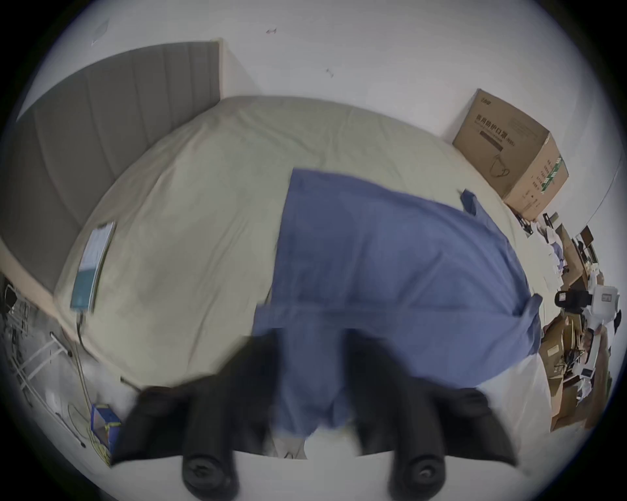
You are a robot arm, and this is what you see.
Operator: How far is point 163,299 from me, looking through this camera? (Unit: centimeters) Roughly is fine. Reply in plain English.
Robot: In camera coordinates, point 163,299 has a depth of 16 cm.
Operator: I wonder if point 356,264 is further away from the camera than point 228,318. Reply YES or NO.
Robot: YES.
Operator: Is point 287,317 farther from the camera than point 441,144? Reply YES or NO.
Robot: NO.
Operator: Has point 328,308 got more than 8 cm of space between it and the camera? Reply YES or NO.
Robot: YES.
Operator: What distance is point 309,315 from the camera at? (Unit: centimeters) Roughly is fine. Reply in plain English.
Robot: Measured from the camera, point 309,315 is 18 cm away.
